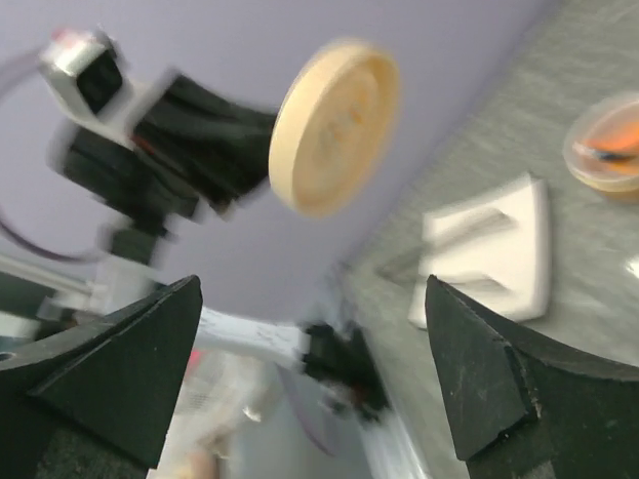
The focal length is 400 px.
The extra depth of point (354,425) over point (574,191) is 0.167 metres.
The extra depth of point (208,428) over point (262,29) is 0.389 metres.
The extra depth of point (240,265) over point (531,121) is 0.297 metres.
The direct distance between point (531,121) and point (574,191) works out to 0.171 metres.
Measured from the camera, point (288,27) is 0.700 metres away.
